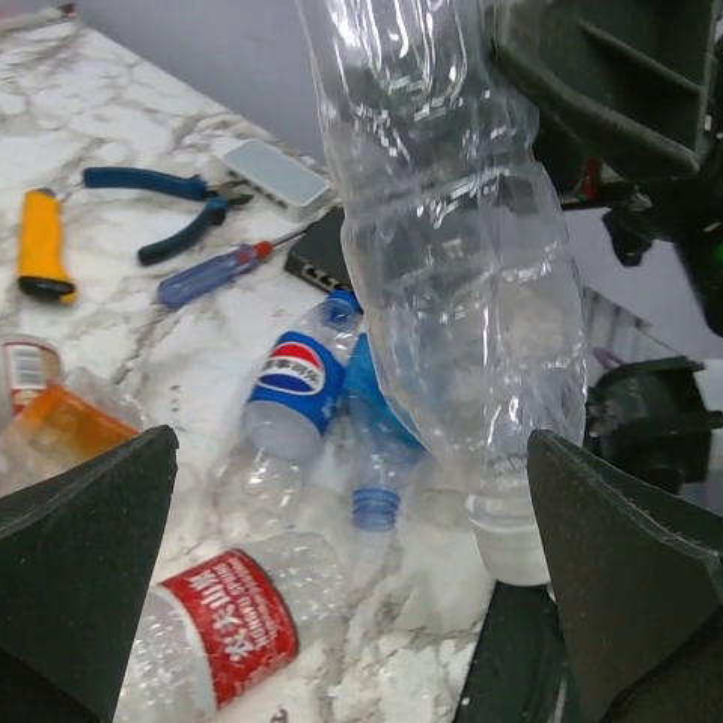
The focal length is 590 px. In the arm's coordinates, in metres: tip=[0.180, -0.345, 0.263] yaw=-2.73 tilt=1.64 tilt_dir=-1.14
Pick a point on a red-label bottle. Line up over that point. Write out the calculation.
Red-label bottle: pixel (214, 633)
Going straight down, the gripper lands at: (221, 678)
Error right in the picture ≈ -0.007 m
Error up in the picture ≈ 0.018 m
Picture right, in the arm's axes = (cos(yaw), sin(yaw)) = (cos(-2.73), sin(-2.73)) = (-0.916, -0.400)
Picture up, in the arm's axes = (-sin(yaw), cos(yaw)) = (0.400, -0.916)
Move = error right * picture right + error up * picture up = -0.007 * (-0.916, -0.400) + 0.018 * (0.400, -0.916) = (0.014, -0.014) m
Target = tip + move = (0.180, -0.345) + (0.014, -0.014) = (0.194, -0.359) m
Length of the move = sqrt(0.014^2 + (-0.014)^2) = 0.01980 m
Lined up to begin with (within 0.02 m)? 0.01980 < 0.02, so yes
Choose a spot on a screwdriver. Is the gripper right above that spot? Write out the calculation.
Screwdriver: pixel (214, 271)
Going straight down, the gripper lands at: (221, 678)
Error right in the picture ≈ -0.060 m
Error up in the picture ≈ 0.320 m
Picture right, in the arm's axes = (cos(yaw), sin(yaw)) = (cos(-2.73), sin(-2.73)) = (-0.916, -0.400)
Picture up, in the arm's axes = (-sin(yaw), cos(yaw)) = (0.400, -0.916)
Move = error right * picture right + error up * picture up = -0.060 * (-0.916, -0.400) + 0.320 * (0.400, -0.916) = (0.183, -0.269) m
Target = tip + move = (0.180, -0.345) + (0.183, -0.269) = (0.363, -0.614) m
Length of the move = sqrt(0.183^2 + (-0.269)^2) = 0.325 m
Lined up (within 0.02 m)? 0.325 >= 0.02, so no
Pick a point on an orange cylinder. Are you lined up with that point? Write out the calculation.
Orange cylinder: pixel (38, 243)
Going straight down, the gripper lands at: (221, 678)
Error right in the picture ≈ -0.190 m
Error up in the picture ≈ 0.292 m
Picture right, in the arm's axes = (cos(yaw), sin(yaw)) = (cos(-2.73), sin(-2.73)) = (-0.916, -0.400)
Picture up, in the arm's axes = (-sin(yaw), cos(yaw)) = (0.400, -0.916)
Move = error right * picture right + error up * picture up = -0.190 * (-0.916, -0.400) + 0.292 * (0.400, -0.916) = (0.291, -0.191) m
Target = tip + move = (0.180, -0.345) + (0.291, -0.191) = (0.471, -0.536) m
Length of the move = sqrt(0.291^2 + (-0.191)^2) = 0.348 m
Lined up (within 0.02 m)? 0.348 >= 0.02, so no
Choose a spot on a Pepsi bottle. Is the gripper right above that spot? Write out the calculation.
Pepsi bottle: pixel (295, 384)
Going straight down, the gripper lands at: (221, 678)
Error right in the picture ≈ 0.016 m
Error up in the picture ≈ 0.184 m
Picture right, in the arm's axes = (cos(yaw), sin(yaw)) = (cos(-2.73), sin(-2.73)) = (-0.916, -0.400)
Picture up, in the arm's axes = (-sin(yaw), cos(yaw)) = (0.400, -0.916)
Move = error right * picture right + error up * picture up = 0.016 * (-0.916, -0.400) + 0.184 * (0.400, -0.916) = (0.059, -0.175) m
Target = tip + move = (0.180, -0.345) + (0.059, -0.175) = (0.239, -0.520) m
Length of the move = sqrt(0.059^2 + (-0.175)^2) = 0.185 m
Lined up (within 0.02 m)? 0.185 >= 0.02, so no
